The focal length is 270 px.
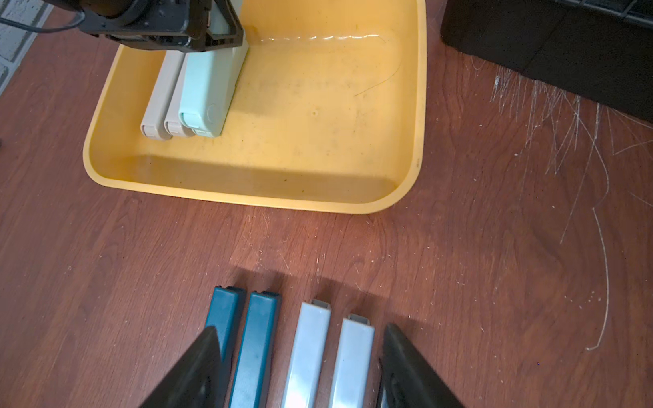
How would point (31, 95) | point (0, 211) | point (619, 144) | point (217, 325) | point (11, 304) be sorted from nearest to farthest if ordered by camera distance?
point (217, 325) < point (619, 144) < point (11, 304) < point (0, 211) < point (31, 95)

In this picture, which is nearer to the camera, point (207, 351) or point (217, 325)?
point (207, 351)

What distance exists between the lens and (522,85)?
30.4 centimetres

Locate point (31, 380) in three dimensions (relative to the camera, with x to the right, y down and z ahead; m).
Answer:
(-0.332, 0.185, 0.286)

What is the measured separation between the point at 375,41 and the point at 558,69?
0.615 ft

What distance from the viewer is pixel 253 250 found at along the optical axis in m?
0.295

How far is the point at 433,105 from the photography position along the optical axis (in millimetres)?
311

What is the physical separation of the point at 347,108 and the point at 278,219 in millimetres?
148

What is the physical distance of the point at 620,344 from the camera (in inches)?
9.66

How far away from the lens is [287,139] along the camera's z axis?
0.319 metres

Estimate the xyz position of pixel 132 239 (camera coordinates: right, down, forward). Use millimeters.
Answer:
(-238, 40, 313)

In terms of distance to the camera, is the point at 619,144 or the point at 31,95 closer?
the point at 619,144

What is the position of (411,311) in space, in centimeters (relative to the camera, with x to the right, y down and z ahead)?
(7.8, 9.4, 26.7)

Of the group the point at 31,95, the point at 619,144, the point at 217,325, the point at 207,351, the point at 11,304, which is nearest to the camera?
the point at 207,351

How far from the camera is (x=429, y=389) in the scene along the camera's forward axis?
0.065 meters

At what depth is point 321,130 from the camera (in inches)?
12.48

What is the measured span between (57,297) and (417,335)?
1.350 feet

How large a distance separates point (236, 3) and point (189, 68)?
108 millimetres

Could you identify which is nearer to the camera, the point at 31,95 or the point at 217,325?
the point at 217,325

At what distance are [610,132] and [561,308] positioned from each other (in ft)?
0.554

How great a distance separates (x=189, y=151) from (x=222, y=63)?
109 millimetres

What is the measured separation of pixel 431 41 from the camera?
33.0cm

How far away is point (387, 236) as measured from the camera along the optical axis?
0.934 ft
